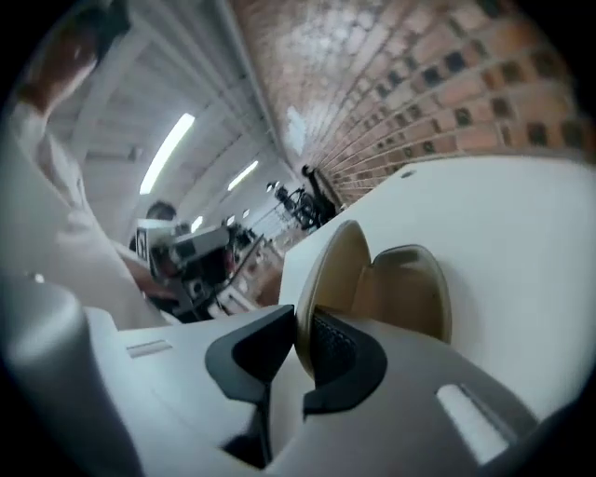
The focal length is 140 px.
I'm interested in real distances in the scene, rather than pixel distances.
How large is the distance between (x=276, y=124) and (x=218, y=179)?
7.919 feet

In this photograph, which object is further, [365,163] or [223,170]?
[223,170]

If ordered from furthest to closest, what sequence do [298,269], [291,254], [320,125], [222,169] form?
[222,169]
[320,125]
[291,254]
[298,269]

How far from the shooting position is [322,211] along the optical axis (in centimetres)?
196.5

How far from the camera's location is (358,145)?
67.5cm

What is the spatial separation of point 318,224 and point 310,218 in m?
0.179

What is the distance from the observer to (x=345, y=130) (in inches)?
26.54

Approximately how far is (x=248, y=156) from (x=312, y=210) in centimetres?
284.5

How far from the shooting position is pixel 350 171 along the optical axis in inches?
39.53

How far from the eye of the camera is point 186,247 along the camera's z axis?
15.2 centimetres

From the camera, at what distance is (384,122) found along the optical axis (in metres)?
0.401

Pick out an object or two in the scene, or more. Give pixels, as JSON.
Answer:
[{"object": "lid", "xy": [337, 265]}]

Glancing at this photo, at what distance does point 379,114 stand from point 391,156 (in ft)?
0.628

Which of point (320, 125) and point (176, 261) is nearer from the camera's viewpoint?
point (176, 261)

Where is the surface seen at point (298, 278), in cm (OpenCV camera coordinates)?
(-0.4, 10.4, 34.0)

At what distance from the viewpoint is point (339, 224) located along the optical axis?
43.7 cm

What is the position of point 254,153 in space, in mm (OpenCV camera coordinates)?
(-1259, -2303, 3465)

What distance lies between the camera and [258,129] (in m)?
2.689
